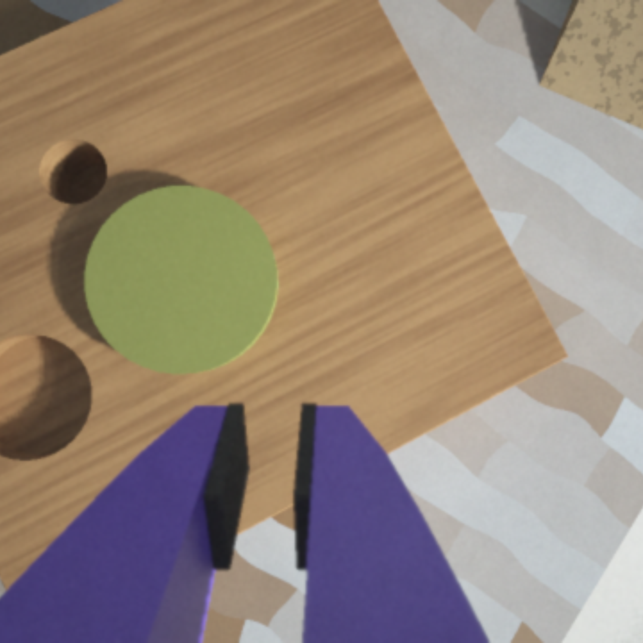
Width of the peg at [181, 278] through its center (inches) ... 2
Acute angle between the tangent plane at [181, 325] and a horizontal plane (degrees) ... 0
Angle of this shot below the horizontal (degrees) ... 86
